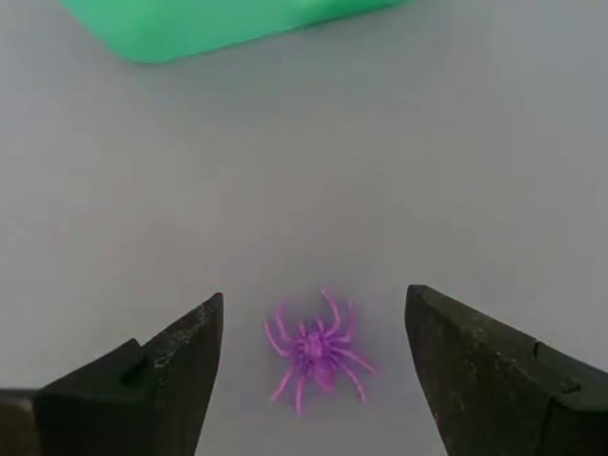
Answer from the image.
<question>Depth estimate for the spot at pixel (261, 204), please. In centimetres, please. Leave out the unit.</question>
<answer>12.9</answer>
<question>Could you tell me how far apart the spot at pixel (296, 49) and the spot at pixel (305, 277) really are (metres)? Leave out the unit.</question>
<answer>0.072</answer>
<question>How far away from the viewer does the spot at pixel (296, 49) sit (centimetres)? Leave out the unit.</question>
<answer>13.7</answer>
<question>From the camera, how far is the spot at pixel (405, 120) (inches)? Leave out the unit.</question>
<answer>5.3</answer>
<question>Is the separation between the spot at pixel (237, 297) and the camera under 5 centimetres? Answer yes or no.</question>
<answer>no</answer>
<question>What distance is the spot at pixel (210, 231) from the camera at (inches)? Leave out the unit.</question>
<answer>5.0</answer>
